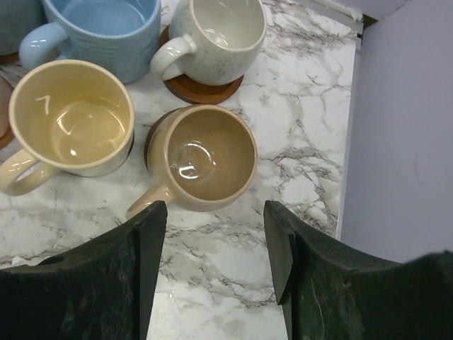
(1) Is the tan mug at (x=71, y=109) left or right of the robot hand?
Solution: left
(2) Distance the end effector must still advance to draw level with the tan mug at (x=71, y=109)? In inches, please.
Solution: about 5.2 in
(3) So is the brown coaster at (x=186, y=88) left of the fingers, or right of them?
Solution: left
